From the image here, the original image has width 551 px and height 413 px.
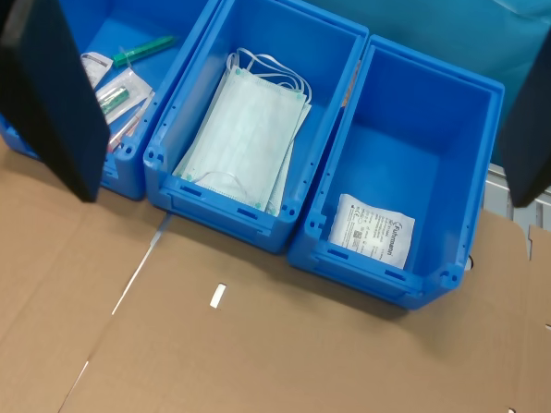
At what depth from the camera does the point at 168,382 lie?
51.7cm

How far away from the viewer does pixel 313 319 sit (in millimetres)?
580

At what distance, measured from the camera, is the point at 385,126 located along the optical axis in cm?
69.0

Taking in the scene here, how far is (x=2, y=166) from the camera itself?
23.39 inches

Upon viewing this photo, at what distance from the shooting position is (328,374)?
55.3 cm

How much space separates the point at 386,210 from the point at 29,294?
1.201 ft

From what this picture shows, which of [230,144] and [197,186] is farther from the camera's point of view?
[230,144]

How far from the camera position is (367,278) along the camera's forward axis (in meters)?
0.560

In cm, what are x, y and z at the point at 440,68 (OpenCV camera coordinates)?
(17.0, -14.3, 58.9)

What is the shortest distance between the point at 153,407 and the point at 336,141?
291 millimetres

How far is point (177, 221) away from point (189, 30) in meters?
0.241

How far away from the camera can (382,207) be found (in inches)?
25.56

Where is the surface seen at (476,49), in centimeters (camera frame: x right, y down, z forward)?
(26.5, -20.8, 75.4)

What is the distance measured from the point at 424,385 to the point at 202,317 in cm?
23.0

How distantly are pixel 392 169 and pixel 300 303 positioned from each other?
20.3 cm

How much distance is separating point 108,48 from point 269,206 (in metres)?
0.267

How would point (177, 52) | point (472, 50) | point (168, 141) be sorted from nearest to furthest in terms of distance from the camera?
point (168, 141)
point (177, 52)
point (472, 50)

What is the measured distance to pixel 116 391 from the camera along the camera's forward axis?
50.3 cm

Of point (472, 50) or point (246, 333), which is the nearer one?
point (246, 333)

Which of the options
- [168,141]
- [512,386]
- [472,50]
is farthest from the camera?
[472,50]

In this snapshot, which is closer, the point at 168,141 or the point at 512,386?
the point at 168,141

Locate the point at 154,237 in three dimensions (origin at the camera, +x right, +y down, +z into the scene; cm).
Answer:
(-12.4, 3.2, 58.9)

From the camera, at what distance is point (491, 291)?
0.647 metres
